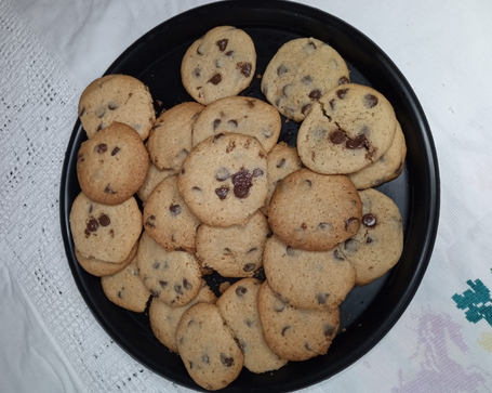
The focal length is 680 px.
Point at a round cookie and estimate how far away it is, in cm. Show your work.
Location: (346, 130)
Opposite edges: (302, 159), (388, 102)
Span in the image = √((388 - 302)² + (159 - 102)²) = 103 px
Physical span ≈ 6.8 cm
Distance from the camera = focal length × physical span / span in the image = 680 × 6.8 / 103 = 44.9 cm
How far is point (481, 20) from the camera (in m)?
0.48
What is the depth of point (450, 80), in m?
0.48
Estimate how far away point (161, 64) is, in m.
0.51
